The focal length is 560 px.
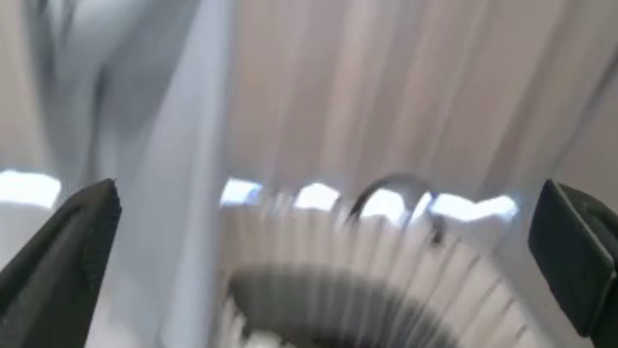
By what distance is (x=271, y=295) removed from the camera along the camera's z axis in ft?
3.196

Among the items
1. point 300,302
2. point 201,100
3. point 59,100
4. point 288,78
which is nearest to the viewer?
point 201,100

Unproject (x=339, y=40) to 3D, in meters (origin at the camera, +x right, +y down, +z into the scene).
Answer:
(0.073, -0.319, 1.352)

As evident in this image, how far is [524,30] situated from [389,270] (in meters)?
0.870

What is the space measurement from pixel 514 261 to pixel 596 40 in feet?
2.106

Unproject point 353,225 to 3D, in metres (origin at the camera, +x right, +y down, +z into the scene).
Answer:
(0.070, 0.082, 0.879)

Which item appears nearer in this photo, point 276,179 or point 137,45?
point 137,45

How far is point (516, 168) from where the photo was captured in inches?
69.89

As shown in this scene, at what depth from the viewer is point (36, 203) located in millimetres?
1388

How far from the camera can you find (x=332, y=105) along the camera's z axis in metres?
1.466

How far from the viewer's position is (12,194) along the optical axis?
4.580ft

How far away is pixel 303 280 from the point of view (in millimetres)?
955

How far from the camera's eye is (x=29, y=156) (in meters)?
1.427

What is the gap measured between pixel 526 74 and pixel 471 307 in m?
0.942

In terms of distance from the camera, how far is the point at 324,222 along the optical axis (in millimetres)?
887

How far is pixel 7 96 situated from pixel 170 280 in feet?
3.232

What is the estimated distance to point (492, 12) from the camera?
1.404 meters

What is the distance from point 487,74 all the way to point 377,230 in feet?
2.700

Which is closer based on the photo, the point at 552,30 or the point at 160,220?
the point at 160,220

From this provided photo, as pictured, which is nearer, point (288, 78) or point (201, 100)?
point (201, 100)

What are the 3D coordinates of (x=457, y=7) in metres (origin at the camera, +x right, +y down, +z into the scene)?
(0.359, -0.400, 1.375)

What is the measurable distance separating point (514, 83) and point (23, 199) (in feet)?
4.440

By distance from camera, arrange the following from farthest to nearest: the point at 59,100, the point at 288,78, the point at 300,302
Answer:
the point at 288,78 → the point at 300,302 → the point at 59,100
